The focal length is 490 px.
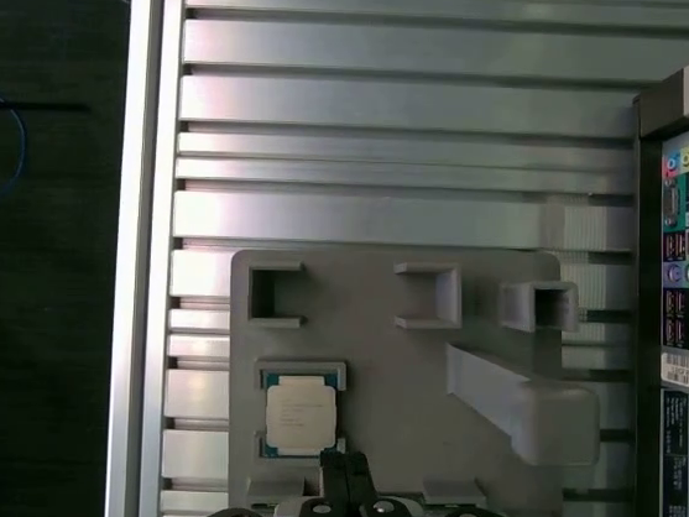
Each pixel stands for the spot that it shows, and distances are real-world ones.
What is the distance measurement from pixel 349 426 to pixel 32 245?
44.89 inches

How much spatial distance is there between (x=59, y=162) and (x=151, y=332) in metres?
1.060

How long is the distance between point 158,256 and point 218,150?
0.269ft

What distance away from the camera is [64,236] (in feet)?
3.794

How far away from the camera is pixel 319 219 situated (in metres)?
0.329

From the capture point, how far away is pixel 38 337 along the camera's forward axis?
44.88 inches

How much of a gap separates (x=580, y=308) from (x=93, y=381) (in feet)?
3.735

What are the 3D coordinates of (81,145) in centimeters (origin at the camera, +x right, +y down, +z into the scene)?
(-64.7, -27.8, 116.9)

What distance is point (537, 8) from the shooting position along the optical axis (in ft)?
1.125

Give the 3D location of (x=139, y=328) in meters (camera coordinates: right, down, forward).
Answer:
(-0.137, 0.047, 0.320)

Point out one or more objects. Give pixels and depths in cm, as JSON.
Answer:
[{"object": "grey tray", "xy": [422, 366], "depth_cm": 32.1}]

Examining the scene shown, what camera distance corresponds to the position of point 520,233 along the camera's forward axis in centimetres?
33.5

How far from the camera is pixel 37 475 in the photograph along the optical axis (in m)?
1.124

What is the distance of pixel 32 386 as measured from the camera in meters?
1.132

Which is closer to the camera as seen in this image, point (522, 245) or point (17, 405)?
point (522, 245)

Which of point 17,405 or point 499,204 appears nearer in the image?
point 499,204

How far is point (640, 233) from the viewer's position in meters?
0.322
